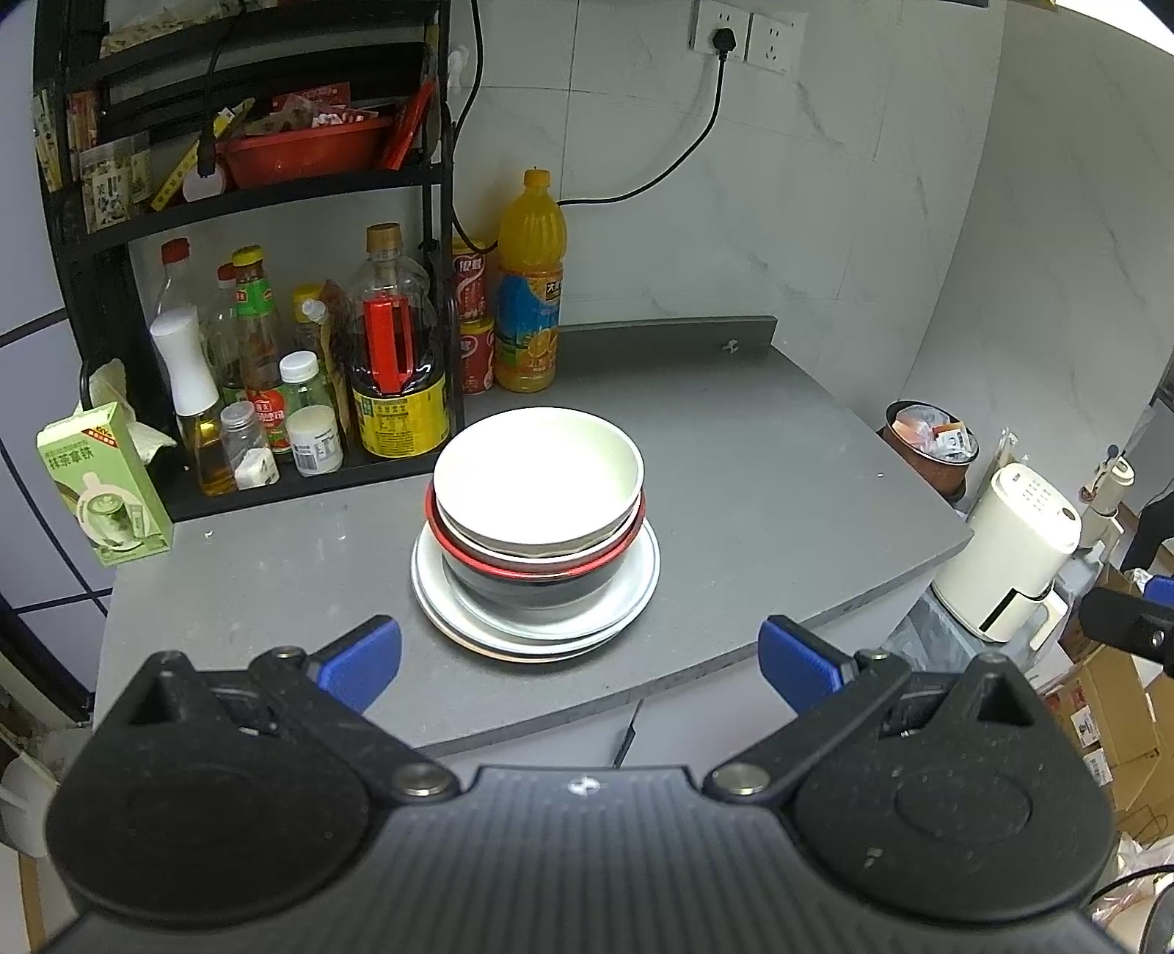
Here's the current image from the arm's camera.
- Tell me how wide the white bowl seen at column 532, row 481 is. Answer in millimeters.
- Close to 148 millimeters.
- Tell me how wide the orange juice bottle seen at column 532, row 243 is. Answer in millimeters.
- Close to 72 millimeters.
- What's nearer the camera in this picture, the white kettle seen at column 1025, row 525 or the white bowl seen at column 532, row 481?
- The white bowl is nearer.
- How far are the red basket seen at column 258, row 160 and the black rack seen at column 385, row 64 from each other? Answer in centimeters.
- Around 19.2 centimeters, point to point.
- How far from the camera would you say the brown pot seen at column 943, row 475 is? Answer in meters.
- Estimated at 0.920 meters.
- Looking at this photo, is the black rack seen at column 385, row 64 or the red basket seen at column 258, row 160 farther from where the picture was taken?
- Farther: the black rack
